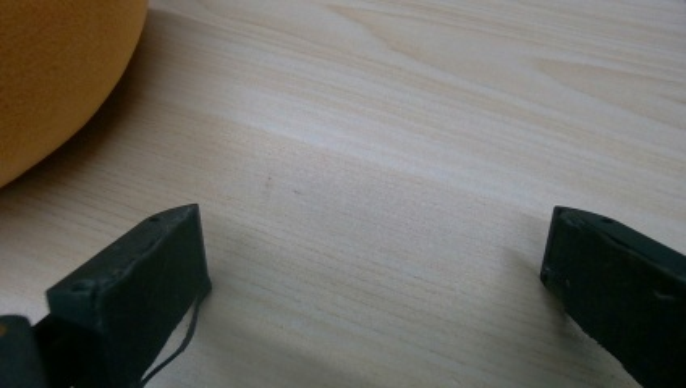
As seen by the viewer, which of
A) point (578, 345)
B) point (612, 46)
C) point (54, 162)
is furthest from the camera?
point (612, 46)

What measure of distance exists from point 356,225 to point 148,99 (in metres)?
0.090

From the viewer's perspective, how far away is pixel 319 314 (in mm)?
93

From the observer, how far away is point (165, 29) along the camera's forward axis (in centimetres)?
14.5

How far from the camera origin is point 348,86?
0.130 meters

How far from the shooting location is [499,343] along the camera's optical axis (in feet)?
0.293

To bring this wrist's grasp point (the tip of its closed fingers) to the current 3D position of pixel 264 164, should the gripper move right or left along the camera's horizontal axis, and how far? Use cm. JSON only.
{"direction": "left", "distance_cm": 3.4}

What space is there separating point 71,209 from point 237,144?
5.3 centimetres

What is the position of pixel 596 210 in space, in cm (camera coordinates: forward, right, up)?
(10.7, 7.8, -0.5)

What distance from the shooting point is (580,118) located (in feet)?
0.403

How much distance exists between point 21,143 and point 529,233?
13.8cm

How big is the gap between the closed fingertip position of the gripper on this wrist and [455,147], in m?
0.037

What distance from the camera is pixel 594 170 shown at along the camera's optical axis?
0.113 meters

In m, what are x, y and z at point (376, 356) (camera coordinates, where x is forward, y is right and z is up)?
(0.088, 0.008, -0.041)

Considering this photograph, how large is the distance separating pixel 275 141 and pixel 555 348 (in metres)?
0.100

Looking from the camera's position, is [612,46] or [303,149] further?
[612,46]

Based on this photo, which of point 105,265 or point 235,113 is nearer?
point 105,265

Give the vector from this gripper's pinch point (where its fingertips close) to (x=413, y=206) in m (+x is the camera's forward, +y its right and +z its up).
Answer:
(-0.005, 0.013, 0.003)

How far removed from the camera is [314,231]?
10.4 cm

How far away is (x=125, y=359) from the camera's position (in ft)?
0.188

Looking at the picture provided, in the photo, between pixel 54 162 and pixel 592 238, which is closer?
pixel 592 238

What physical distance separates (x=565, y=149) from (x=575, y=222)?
5.3cm

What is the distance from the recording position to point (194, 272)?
0.254 feet

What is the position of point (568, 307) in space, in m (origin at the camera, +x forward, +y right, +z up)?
(0.081, 0.053, -0.027)

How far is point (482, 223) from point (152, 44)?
0.467 ft

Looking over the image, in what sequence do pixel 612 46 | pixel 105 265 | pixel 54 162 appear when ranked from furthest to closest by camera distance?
1. pixel 612 46
2. pixel 54 162
3. pixel 105 265

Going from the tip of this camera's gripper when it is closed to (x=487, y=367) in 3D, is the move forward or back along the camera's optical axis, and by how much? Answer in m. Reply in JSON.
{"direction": "back", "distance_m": 0.026}
